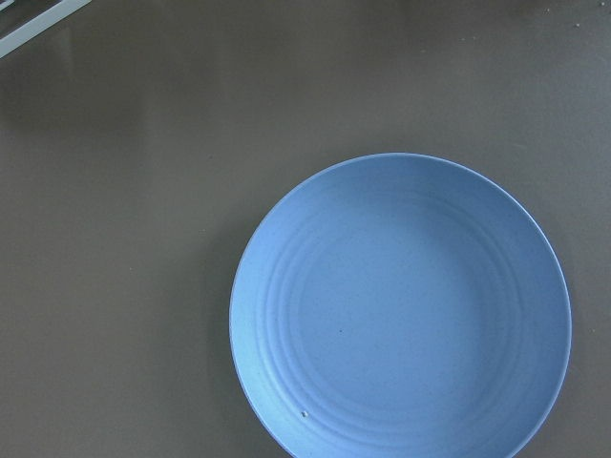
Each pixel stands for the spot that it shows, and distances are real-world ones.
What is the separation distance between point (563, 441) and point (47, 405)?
37.7 cm

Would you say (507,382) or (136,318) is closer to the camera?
(507,382)

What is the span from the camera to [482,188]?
0.306 m

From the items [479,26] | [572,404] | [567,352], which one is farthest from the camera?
[479,26]

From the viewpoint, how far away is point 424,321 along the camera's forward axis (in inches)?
12.56

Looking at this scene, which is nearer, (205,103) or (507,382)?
(507,382)

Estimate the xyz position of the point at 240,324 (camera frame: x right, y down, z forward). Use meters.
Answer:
(-0.045, 0.064, 0.305)

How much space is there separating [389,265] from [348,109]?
12.3 cm

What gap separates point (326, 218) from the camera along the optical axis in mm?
325

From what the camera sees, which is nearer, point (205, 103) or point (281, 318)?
point (281, 318)

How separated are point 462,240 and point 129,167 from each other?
25.6cm

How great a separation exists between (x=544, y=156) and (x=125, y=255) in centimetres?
32.3

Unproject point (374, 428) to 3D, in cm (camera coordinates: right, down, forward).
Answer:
(4.8, 13.8, 31.0)

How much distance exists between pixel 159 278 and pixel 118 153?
0.103 metres

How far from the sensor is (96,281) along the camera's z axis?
0.336 meters

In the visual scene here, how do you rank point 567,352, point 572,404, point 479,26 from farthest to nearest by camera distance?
1. point 479,26
2. point 572,404
3. point 567,352

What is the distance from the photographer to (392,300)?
32.2 centimetres

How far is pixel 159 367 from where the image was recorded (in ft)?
1.078

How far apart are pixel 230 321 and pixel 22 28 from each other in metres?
0.282

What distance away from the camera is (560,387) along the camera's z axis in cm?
31.8

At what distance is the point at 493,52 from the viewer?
33.7cm

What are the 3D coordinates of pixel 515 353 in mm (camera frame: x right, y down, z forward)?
(144, 84, 306)

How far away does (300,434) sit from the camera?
0.303m
